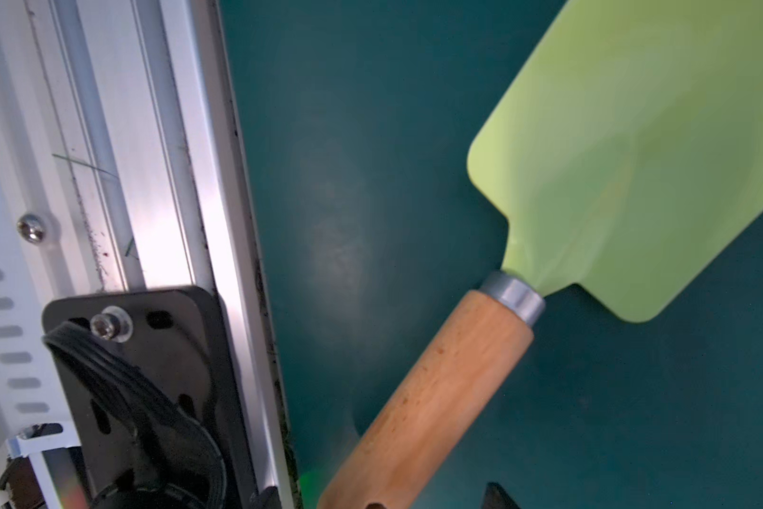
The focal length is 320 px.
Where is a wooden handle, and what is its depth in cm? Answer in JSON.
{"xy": [480, 343], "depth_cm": 8.5}
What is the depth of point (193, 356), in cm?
11.3
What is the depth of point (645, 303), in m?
0.092
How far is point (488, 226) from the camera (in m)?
0.102
